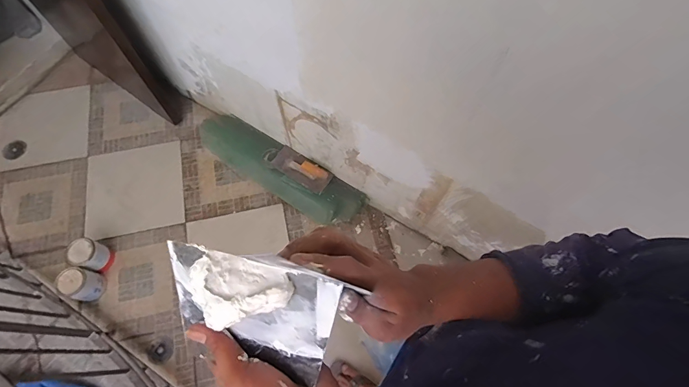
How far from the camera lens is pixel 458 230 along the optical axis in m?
1.324

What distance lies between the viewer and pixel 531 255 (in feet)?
1.286

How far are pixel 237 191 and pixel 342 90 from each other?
78.4 cm

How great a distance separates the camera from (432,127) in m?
0.926

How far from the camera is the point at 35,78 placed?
1.708 metres

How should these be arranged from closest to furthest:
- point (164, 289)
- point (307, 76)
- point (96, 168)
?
point (307, 76), point (164, 289), point (96, 168)

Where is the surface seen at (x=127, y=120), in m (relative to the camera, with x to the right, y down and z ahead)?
(-0.979, -0.329, 1.694)

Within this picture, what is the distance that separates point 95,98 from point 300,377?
1.912 meters

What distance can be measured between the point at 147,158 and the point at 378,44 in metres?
1.234

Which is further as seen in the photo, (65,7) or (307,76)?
(65,7)

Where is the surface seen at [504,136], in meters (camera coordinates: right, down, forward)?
(0.352, -0.125, 0.824)

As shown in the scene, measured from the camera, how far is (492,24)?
2.134ft

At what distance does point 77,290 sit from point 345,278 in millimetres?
1448

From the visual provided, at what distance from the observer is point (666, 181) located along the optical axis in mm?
723

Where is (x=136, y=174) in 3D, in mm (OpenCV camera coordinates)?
(-878, -81, 1586)

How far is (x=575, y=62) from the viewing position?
0.643 meters

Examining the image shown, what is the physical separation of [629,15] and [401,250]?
1098 millimetres

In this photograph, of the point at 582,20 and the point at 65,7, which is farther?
the point at 65,7

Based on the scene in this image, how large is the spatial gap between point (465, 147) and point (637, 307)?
2.351 feet

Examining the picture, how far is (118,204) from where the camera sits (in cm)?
154.5

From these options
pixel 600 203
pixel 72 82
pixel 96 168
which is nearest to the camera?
pixel 600 203

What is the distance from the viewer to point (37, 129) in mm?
1666

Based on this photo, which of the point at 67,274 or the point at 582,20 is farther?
the point at 67,274
